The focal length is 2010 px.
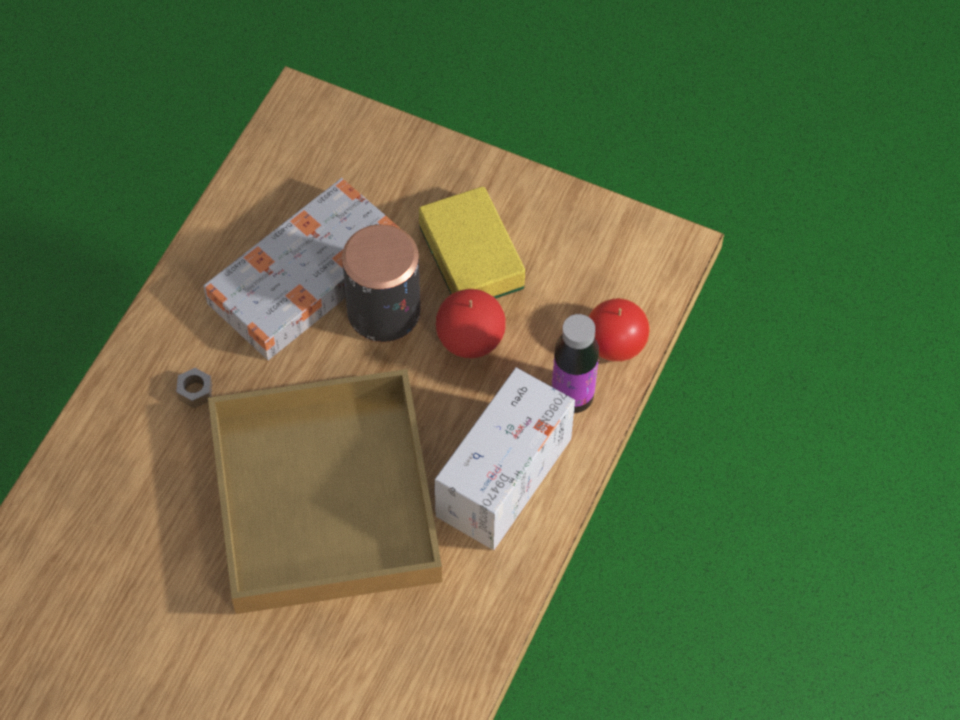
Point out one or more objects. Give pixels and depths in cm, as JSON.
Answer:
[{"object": "box", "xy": [504, 458], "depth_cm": 186.1}, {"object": "bottle", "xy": [576, 361], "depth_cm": 189.3}]

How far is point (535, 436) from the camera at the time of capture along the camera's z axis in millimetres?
1873

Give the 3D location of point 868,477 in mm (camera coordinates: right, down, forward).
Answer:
(542, 164, 2800)

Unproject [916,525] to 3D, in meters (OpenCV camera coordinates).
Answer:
(0.601, 0.228, 2.764)

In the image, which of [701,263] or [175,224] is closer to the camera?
[701,263]

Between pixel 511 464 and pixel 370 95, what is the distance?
1379 millimetres

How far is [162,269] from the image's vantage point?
205.7cm

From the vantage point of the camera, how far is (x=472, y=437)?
187.2 cm

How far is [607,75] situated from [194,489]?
1423 mm

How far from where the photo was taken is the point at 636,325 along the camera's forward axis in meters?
1.965

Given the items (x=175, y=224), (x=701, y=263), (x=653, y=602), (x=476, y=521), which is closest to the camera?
(x=476, y=521)

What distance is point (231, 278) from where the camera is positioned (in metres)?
2.010

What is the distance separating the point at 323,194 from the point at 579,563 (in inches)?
33.82

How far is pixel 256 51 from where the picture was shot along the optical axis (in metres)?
3.166

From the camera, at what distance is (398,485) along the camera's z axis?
193.3 centimetres

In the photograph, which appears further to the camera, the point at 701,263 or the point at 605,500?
the point at 605,500

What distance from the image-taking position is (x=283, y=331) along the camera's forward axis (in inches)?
78.23

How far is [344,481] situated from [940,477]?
1.162m
